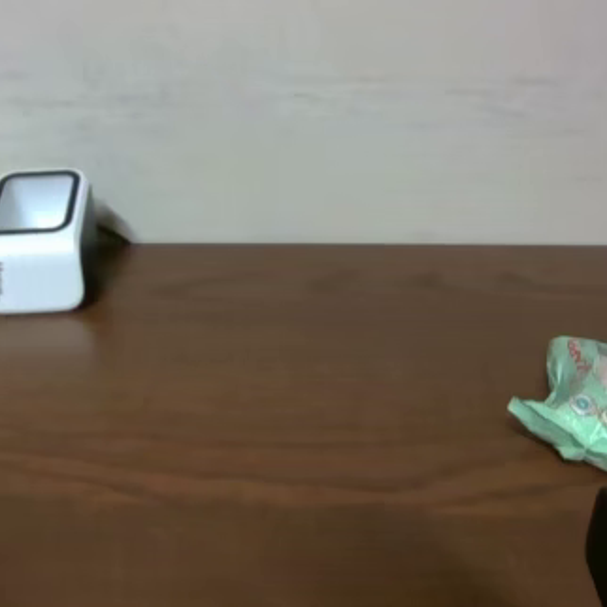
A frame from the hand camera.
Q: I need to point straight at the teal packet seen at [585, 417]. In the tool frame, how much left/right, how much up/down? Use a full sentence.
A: To line the gripper up with the teal packet seen at [585, 417] in its own frame, it should move 18 cm right and 11 cm down.
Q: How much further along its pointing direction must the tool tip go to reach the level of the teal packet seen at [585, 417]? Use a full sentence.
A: The approach depth from the fingertips to the teal packet seen at [585, 417] is about 21 cm.
